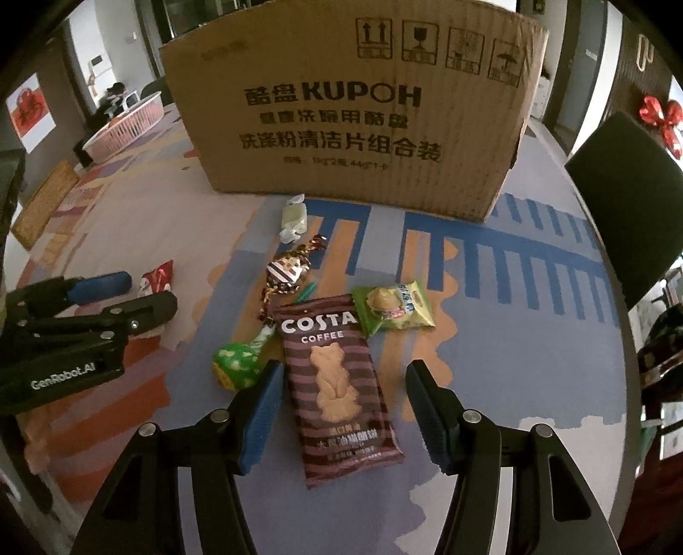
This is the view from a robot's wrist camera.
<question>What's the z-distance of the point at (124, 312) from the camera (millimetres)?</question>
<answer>98 mm</answer>
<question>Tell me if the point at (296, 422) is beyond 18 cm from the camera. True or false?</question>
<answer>false</answer>
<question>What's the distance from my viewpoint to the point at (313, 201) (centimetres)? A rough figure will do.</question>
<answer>19 cm</answer>
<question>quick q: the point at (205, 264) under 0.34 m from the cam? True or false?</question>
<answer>true</answer>
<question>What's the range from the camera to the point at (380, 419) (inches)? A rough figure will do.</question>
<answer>4 in</answer>
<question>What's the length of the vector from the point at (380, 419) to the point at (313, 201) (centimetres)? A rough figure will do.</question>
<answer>16 cm</answer>
